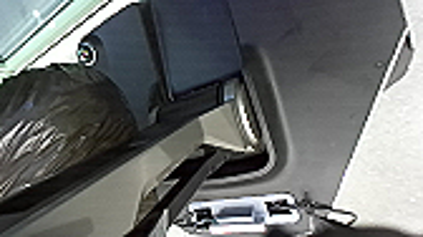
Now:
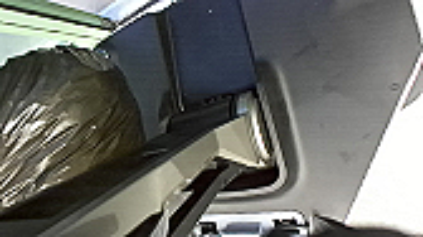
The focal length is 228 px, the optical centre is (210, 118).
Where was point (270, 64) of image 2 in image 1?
[255, 49]
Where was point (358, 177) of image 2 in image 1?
[346, 156]
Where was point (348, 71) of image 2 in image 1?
[333, 52]
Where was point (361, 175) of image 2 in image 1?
[348, 154]
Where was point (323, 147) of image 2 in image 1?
[311, 129]
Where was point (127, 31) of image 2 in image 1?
[112, 22]
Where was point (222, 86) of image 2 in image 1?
[210, 74]
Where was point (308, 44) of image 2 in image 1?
[292, 26]
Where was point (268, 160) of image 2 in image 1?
[256, 144]
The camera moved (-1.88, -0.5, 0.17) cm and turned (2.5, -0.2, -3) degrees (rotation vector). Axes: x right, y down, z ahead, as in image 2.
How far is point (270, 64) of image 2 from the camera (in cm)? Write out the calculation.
Same point in image 1: (255, 49)
Lens distortion: small
Without the rotation = (255, 49) rotated by (-2.5, 0.2, 3) degrees = (259, 62)
Shift in x = 259 − 270 = -11 px
Pixels from centre = 259 − 210 = 49 px
Depth = (focal length × move right − pixels from centre × move ahead) / shift = (228 × (-1.88) − 49 × 0.17) / (-11) = (-428.64 − 8.33) / (-11) = -436.97 / (-11) = 39.7 cm
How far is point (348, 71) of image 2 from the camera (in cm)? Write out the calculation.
Same point in image 1: (333, 52)
Lens distortion: small
Without the rotation = (333, 52) rotated by (-2.5, 0.2, 3) degrees = (336, 69)
Shift in x = 336 − 348 = -12 px
Pixels from centre = 336 − 210 = 126 px
Depth = (focal length × move right − pixels from centre × move ahead) / shift = (228 × (-1.88) − 126 × 0.17) / (-12) = (-428.64 − 21.42) / (-12) = -450.06 / (-12) = 37.5 cm
